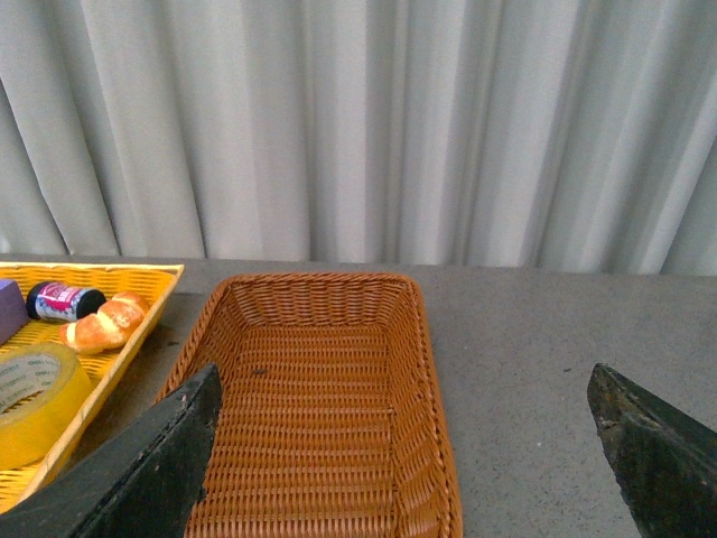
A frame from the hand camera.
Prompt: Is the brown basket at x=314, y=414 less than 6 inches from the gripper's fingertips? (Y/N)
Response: N.

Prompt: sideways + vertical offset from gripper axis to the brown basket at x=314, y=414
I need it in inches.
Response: 2.1 inches to the left, then 10.4 inches down.

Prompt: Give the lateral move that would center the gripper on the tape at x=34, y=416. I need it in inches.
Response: 11.1 inches to the left.

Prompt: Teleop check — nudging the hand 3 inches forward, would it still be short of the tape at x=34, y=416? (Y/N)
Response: Y.

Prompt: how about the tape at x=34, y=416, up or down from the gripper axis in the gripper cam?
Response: Down.

